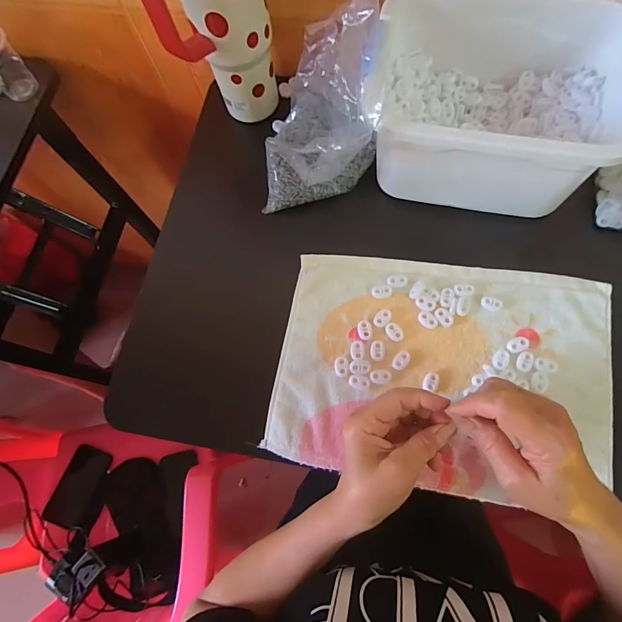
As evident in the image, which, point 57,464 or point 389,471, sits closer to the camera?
point 389,471

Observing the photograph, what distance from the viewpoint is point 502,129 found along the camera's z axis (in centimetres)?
43.8

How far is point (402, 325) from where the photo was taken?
0.392 m

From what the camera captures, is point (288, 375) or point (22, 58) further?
point (22, 58)

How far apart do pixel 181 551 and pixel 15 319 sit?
68.3 centimetres

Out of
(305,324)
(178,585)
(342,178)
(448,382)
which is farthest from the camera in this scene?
(178,585)

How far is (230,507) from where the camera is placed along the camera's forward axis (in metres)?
1.068

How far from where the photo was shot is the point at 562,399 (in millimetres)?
350

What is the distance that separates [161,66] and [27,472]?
82.6 centimetres

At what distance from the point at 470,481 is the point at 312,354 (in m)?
0.201

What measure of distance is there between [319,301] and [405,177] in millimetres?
163

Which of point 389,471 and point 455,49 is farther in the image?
point 455,49

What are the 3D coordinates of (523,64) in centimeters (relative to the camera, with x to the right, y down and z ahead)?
(24.2, -27.5, 43.3)

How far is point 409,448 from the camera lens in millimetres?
271

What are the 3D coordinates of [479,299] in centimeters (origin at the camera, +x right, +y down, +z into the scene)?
(18.4, -1.1, 39.3)

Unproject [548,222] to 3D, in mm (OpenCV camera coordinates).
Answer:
(293, -106, 450)

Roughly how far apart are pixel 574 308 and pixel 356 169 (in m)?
0.286

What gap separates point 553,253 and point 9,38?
2.627ft

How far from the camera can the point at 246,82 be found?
0.475 meters

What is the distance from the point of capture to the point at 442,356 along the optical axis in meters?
0.378

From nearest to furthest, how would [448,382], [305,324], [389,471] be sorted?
[389,471], [448,382], [305,324]

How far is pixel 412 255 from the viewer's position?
1.688ft

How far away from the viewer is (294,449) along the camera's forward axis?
14.18 inches
